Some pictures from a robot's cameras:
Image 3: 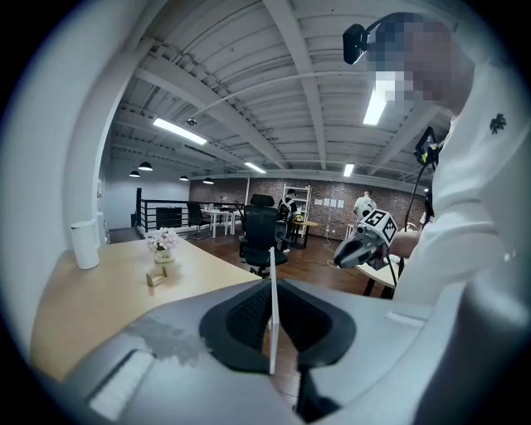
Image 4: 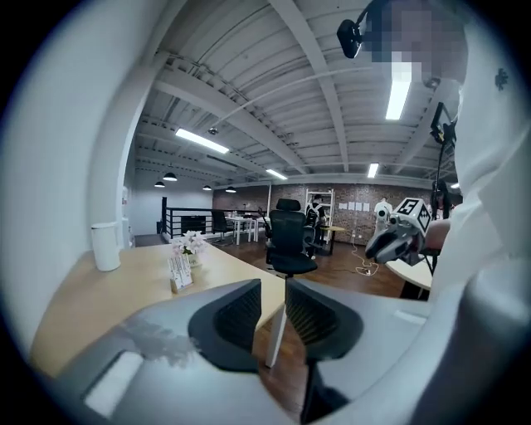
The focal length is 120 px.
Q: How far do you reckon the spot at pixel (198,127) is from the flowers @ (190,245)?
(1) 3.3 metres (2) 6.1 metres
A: (1)
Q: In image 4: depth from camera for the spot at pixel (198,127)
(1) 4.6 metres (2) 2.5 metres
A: (2)
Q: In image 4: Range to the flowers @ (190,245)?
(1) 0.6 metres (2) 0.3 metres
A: (1)
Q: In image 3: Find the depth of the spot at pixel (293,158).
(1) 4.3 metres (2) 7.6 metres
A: (1)
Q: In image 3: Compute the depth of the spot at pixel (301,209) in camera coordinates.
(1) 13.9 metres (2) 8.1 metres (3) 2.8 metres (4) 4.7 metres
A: (4)
